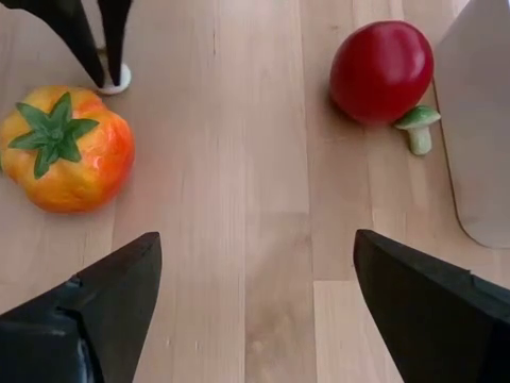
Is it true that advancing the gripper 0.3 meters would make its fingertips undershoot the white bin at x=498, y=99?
no
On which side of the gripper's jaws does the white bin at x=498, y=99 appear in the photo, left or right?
right
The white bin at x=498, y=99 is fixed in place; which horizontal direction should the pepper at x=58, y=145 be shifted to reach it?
right
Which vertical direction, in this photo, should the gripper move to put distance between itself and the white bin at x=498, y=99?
down
